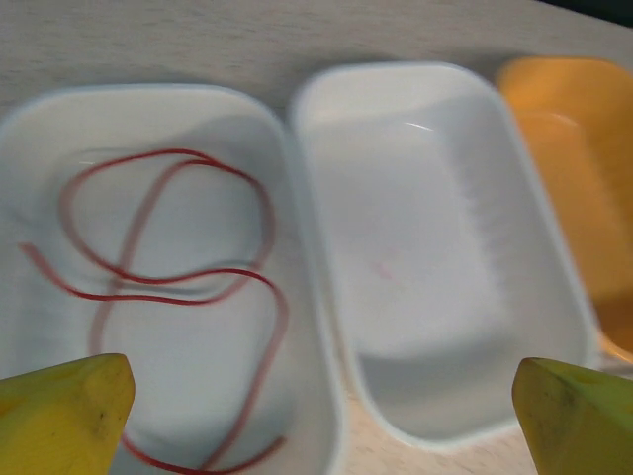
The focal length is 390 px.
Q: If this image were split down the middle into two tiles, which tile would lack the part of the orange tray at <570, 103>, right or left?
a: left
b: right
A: a: left
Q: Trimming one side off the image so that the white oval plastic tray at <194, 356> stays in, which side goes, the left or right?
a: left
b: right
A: b: right
